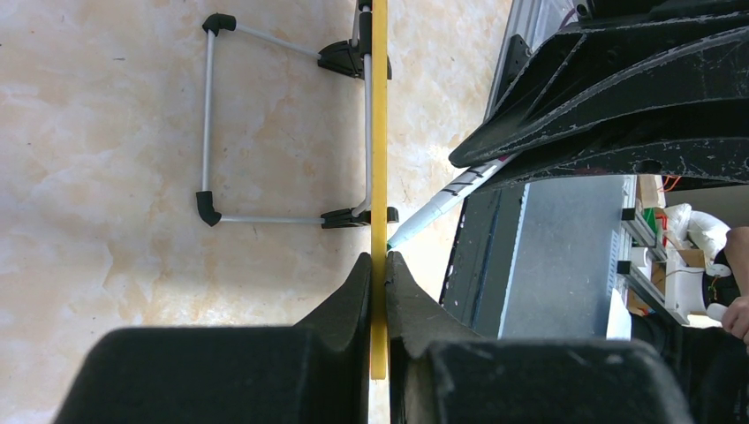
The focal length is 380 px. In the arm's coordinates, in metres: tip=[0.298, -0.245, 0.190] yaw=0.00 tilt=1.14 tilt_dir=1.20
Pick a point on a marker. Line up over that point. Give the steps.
Marker: pixel (474, 177)
Spot straight below the gripper: (234, 263)
Offset right in the image: about 0.049 m
Offset up in the image: about 0.040 m
Image right, in the arm's axes = (cos(yaw), sin(yaw)) = (cos(0.00), sin(0.00)) = (1.000, 0.000)
Image up, in the arm's axes = (-sin(yaw), cos(yaw)) = (0.000, 1.000)
Move = offset right * image right + offset up * image up = 0.049 * (1.000, 0.000) + 0.040 * (0.000, 1.000) = (0.049, 0.040) m
New position = tip + move = (0.298, -0.245) + (0.049, 0.040) = (0.347, -0.205) m
Distance to move = sqrt(0.049^2 + 0.040^2) = 0.063 m
Lined up before moving (within 0.02 m)? 0.063 >= 0.02, so no
